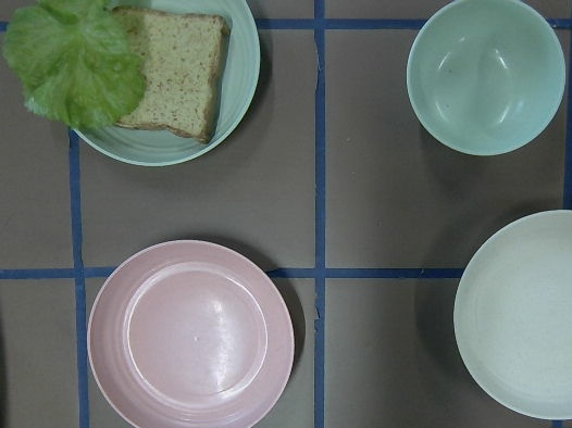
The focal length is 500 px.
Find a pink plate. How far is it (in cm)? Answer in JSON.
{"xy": [190, 341], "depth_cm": 51.5}
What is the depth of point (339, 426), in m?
0.521
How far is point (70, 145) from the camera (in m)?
0.502
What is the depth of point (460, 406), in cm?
51.6
